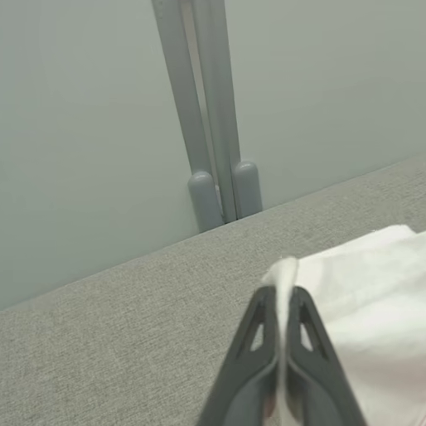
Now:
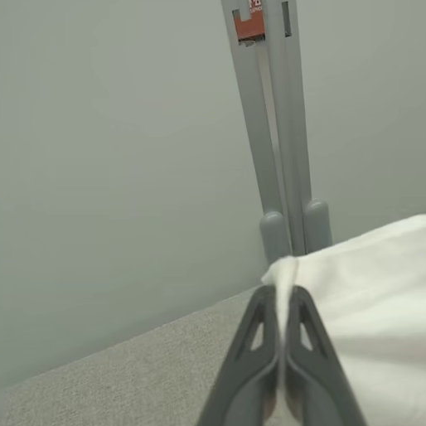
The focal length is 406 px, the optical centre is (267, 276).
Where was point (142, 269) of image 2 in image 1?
[65, 228]
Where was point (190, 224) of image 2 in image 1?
[114, 182]
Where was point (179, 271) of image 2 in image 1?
[105, 231]
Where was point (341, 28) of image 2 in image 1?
out of view
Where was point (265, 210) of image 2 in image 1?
[193, 170]
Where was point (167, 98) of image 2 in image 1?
[84, 48]
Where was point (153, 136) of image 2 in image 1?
[71, 88]
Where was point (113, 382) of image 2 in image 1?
[17, 335]
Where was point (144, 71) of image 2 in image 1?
[58, 18]
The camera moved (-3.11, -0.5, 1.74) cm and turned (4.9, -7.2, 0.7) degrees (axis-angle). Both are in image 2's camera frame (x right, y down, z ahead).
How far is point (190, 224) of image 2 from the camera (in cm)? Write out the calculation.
Same point in image 1: (114, 182)
Lens distortion: small
With the camera's turn undone = (114, 182) rotated by (-4.9, 7.2, -0.7) degrees = (171, 222)
Disparity in x = 171 - 190 = -19 px
Pixels from centre = 171 - 267 = -96 px
Depth = (focal length · move right - pixels from centre · move ahead) / disparity = (406 · (-3.11) - (-96) · 1.74) / (-19) = (-1262.66 - (-167.04)) / (-19) = -1095.62 / (-19) = 57.7 cm
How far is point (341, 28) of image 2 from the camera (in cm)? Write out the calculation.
Same point in image 1: out of view, so can't triangulate
Depth by eye ≈ 48.4 cm
